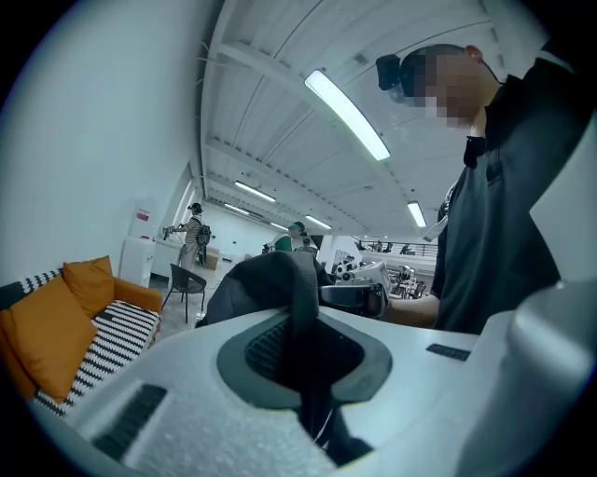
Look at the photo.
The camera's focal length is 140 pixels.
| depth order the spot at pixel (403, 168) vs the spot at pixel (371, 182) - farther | The spot at pixel (371, 182) |
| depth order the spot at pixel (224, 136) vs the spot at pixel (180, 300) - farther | The spot at pixel (224, 136) |
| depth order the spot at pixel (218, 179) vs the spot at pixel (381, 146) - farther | The spot at pixel (218, 179) |
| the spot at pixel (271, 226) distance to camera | 17ft |
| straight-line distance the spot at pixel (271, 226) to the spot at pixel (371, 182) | 12ft |
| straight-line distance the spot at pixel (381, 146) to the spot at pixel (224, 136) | 8ft |
